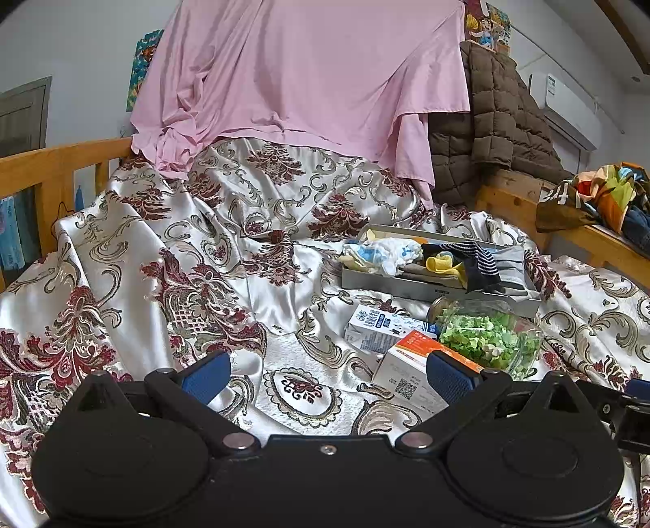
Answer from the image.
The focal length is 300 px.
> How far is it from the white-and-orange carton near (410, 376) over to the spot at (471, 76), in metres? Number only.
1.023
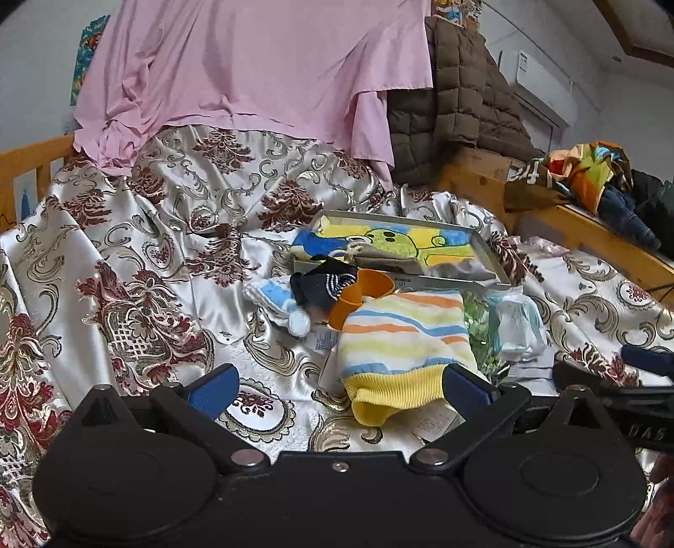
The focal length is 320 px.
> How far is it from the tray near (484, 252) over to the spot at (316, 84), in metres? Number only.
0.895
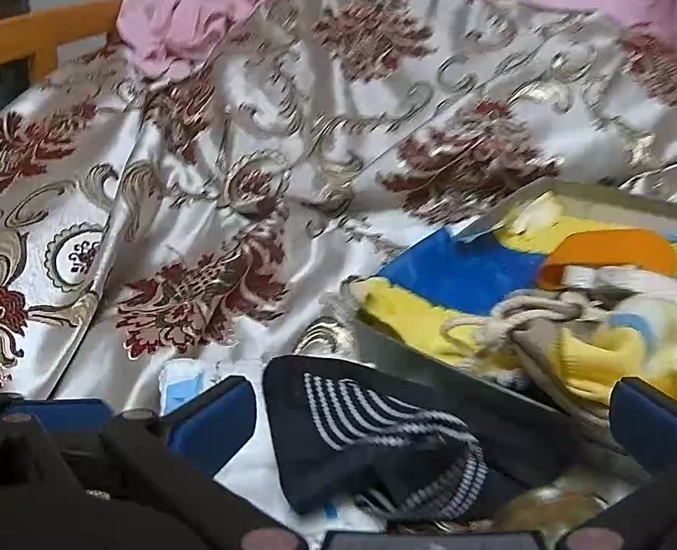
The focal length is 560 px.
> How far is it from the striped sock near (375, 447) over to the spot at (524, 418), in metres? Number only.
0.097
